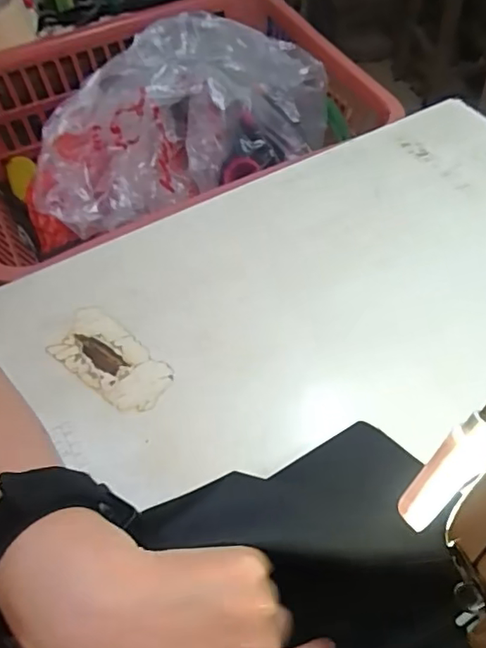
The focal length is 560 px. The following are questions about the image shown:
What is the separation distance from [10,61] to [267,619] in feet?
2.41

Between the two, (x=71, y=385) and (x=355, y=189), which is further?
(x=355, y=189)

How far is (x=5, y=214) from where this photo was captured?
670 millimetres

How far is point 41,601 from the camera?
0.671ft

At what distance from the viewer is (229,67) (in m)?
0.61

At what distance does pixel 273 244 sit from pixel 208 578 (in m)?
0.32

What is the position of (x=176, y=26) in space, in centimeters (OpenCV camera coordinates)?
(-6.3, -28.9, 58.8)

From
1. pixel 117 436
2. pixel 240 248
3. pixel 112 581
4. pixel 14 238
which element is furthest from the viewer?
pixel 14 238

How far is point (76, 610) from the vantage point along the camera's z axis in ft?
0.66

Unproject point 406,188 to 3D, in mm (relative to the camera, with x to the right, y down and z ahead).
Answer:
(155, -127, 528)

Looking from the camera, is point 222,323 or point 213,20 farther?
point 213,20

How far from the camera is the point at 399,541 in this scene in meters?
0.26

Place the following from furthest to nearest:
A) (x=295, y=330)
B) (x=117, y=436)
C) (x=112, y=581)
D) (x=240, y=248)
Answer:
(x=240, y=248) > (x=295, y=330) > (x=117, y=436) > (x=112, y=581)

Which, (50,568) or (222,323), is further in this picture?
(222,323)

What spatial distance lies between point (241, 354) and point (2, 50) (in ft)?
1.78

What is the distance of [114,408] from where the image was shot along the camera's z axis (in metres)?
0.41

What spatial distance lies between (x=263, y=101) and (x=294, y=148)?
0.193 feet

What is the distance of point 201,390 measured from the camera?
0.41m

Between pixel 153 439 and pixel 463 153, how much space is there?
0.39 metres

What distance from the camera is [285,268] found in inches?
18.66

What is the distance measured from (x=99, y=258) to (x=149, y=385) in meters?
0.16

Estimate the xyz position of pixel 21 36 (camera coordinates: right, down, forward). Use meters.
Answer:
(-0.268, -0.348, 0.753)

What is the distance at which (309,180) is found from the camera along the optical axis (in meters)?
0.54
